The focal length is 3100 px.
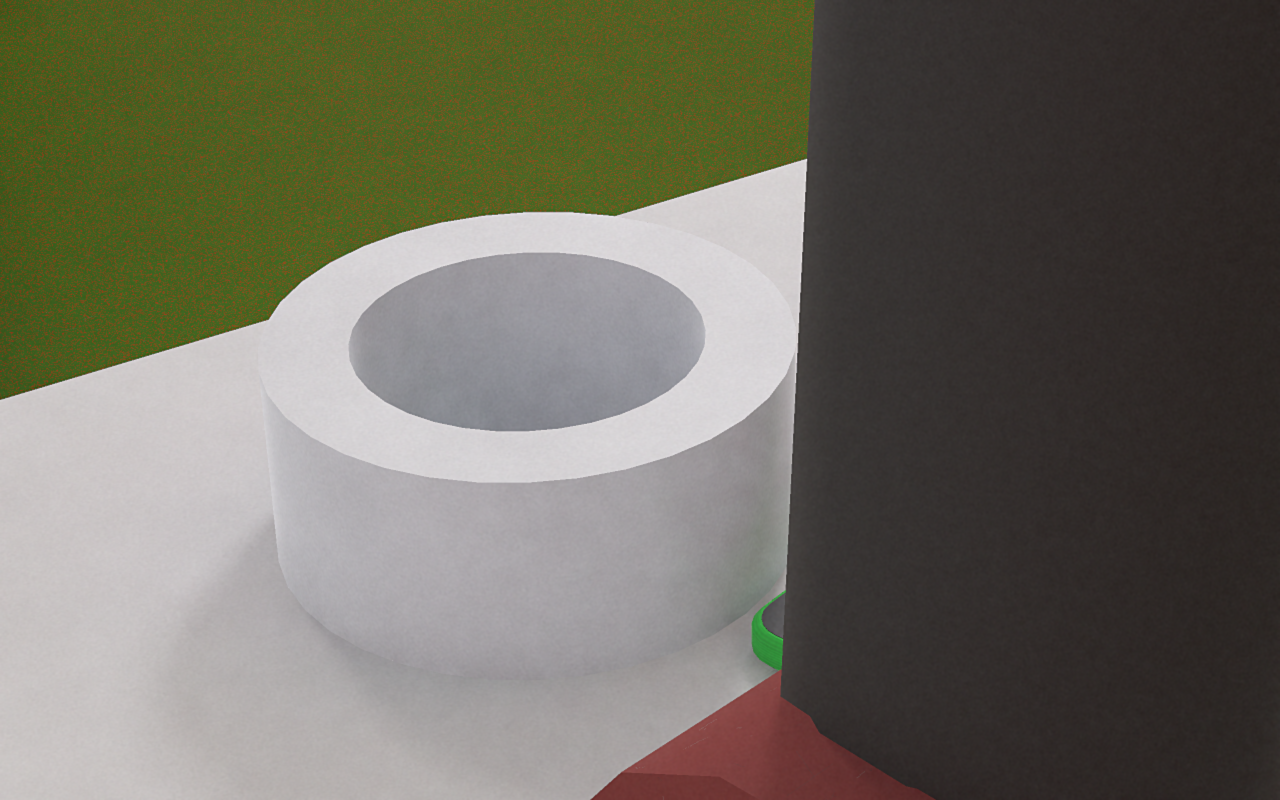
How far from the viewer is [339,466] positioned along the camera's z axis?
623mm

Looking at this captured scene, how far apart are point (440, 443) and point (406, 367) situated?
0.071 meters

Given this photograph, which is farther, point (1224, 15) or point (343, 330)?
point (343, 330)

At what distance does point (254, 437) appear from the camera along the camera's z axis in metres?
0.718

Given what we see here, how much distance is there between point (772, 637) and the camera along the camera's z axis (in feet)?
2.071

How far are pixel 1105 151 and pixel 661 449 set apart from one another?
0.315 meters

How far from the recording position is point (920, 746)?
0.357 m

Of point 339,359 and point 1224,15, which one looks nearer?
point 1224,15

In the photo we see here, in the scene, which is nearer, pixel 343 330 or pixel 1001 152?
pixel 1001 152

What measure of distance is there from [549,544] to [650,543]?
21 millimetres

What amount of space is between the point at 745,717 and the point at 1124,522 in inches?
2.64

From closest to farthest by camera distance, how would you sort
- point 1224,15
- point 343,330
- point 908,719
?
point 1224,15, point 908,719, point 343,330

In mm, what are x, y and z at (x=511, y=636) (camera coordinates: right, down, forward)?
(-26, 48, 629)

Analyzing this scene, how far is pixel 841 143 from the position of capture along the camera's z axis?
1.083 feet

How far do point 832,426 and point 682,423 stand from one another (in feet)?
0.916

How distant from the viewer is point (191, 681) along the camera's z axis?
0.637 meters

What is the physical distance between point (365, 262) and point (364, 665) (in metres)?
0.098

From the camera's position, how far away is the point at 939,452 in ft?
1.097

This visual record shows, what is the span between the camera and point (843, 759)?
0.366 metres

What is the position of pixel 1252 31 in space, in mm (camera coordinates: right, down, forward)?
(60, -36, 302)

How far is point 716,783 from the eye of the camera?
1.196 ft

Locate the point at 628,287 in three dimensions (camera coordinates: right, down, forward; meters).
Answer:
(-0.003, -0.025, 0.688)

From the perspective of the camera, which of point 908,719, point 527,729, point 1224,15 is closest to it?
point 1224,15
